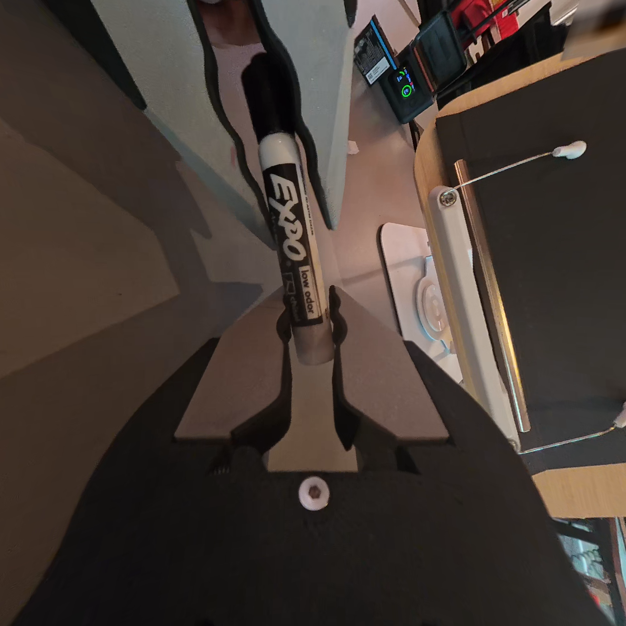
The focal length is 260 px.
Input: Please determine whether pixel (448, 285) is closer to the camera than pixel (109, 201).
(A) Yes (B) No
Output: B
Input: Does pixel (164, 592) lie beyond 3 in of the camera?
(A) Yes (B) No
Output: B
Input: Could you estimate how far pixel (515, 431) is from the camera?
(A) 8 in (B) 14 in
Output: A
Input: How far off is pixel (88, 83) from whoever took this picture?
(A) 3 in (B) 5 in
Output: B
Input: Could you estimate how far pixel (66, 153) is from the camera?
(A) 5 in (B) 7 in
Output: A
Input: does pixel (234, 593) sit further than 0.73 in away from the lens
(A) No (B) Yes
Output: B
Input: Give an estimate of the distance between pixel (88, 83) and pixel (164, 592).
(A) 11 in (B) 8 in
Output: B
